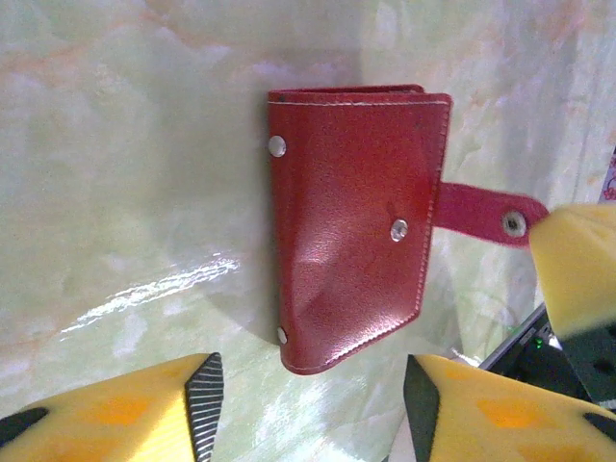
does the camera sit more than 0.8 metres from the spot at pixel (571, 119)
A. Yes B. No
B
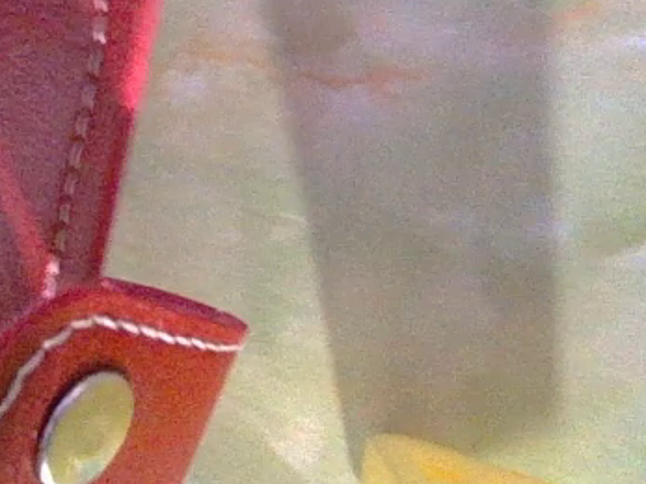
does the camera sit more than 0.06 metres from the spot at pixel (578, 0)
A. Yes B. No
A
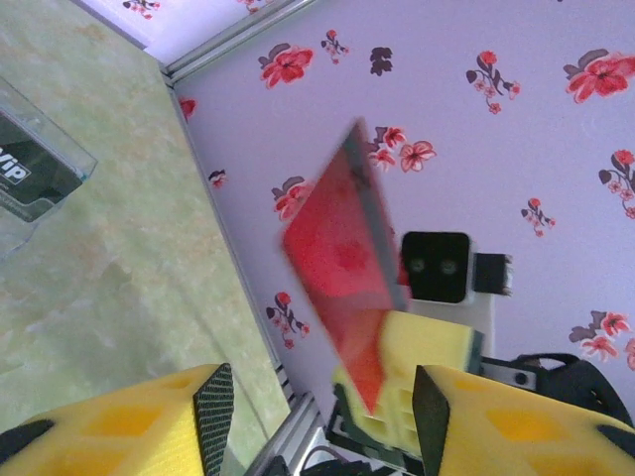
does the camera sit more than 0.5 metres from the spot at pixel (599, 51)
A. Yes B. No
A
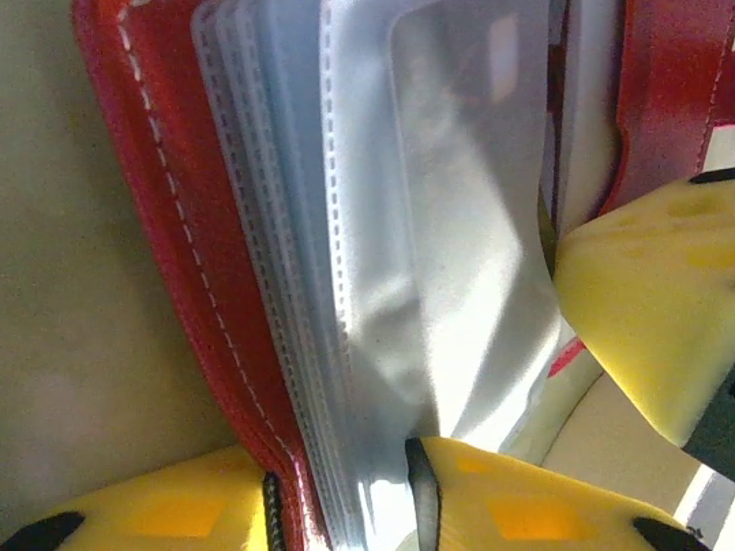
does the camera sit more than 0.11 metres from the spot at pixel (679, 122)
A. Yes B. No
A
